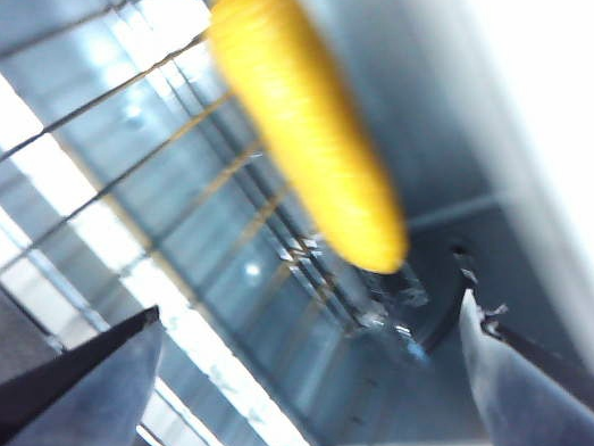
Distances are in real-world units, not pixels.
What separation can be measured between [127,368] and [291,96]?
0.435 ft

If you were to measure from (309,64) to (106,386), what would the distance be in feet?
0.47

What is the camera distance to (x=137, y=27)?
268mm

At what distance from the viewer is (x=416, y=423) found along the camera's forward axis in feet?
0.20

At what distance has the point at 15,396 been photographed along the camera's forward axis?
0.07 m

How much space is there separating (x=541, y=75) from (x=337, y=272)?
0.17 meters

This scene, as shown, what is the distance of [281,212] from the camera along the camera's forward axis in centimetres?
31.3

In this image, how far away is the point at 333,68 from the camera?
20.6 cm

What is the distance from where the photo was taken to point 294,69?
0.19 meters

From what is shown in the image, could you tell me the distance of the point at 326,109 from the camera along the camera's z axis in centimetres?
20.3

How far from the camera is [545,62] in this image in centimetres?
17.8

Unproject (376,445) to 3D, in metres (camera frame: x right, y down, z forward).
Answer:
(0.012, 0.035, 0.080)

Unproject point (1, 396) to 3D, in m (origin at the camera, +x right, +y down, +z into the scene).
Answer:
(-0.040, 0.024, 0.072)

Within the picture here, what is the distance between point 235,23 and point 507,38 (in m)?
0.10

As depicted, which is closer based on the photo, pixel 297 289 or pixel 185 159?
pixel 185 159

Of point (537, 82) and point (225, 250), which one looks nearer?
point (537, 82)

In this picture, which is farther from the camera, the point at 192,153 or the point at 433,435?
the point at 192,153

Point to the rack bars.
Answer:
[117, 179]
